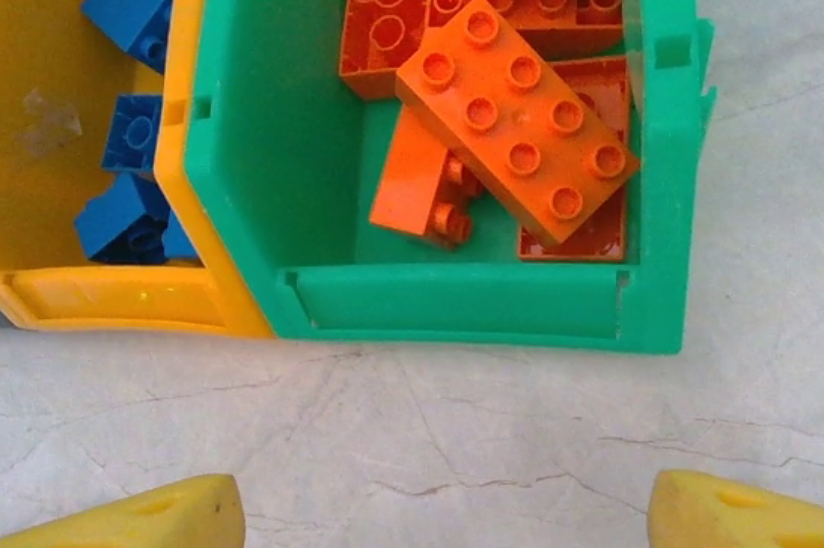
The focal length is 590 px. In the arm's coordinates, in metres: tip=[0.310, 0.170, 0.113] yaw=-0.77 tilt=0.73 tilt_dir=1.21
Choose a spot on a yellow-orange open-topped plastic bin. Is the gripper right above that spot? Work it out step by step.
Yellow-orange open-topped plastic bin: pixel (35, 56)
Where the gripper would land: (551, 452)
Error right in the picture: about -0.185 m
Error up in the picture: about 0.149 m
Picture right, in the arm's axes = (cos(yaw), sin(yaw)) = (cos(-0.77), sin(-0.77)) = (0.718, -0.696)
Picture up, in the arm's axes = (-sin(yaw), cos(yaw)) = (0.696, 0.718)
Move = error right * picture right + error up * picture up = -0.185 * (0.718, -0.696) + 0.149 * (0.696, 0.718) = (-0.029, 0.236) m
Goal = tip + move = (0.310, 0.170) + (-0.029, 0.236) = (0.281, 0.406) m
Distance to move = sqrt((-0.029)^2 + 0.236^2) = 0.238 m
Lined up (within 0.02 m)? 0.238 >= 0.02, so no
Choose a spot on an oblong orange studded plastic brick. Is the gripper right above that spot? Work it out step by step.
Oblong orange studded plastic brick: pixel (476, 82)
Where the gripper would land: (551, 452)
Error right in the picture: about -0.006 m
Error up in the picture: about 0.099 m
Picture right, in the arm's axes = (cos(yaw), sin(yaw)) = (cos(-0.77), sin(-0.77)) = (0.718, -0.696)
Picture up, in the arm's axes = (-sin(yaw), cos(yaw)) = (0.696, 0.718)
Move = error right * picture right + error up * picture up = -0.006 * (0.718, -0.696) + 0.099 * (0.696, 0.718) = (0.065, 0.075) m
Goal = tip + move = (0.310, 0.170) + (0.065, 0.075) = (0.375, 0.245) m
Distance to move = sqrt(0.065^2 + 0.075^2) = 0.099 m
Lined up (within 0.02 m)? 0.099 >= 0.02, so no
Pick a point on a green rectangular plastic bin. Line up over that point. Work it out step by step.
Green rectangular plastic bin: pixel (285, 149)
Where the gripper would land: (551, 452)
Error right in the picture: about -0.066 m
Error up in the picture: about 0.089 m
Picture right, in the arm's axes = (cos(yaw), sin(yaw)) = (cos(-0.77), sin(-0.77)) = (0.718, -0.696)
Picture up, in the arm's axes = (-sin(yaw), cos(yaw)) = (0.696, 0.718)
Move = error right * picture right + error up * picture up = -0.066 * (0.718, -0.696) + 0.089 * (0.696, 0.718) = (0.015, 0.110) m
Goal = tip + move = (0.310, 0.170) + (0.015, 0.110) = (0.325, 0.280) m
Distance to move = sqrt(0.015^2 + 0.110^2) = 0.111 m
Lined up to begin with (within 0.02 m)? 0.111 >= 0.02, so no
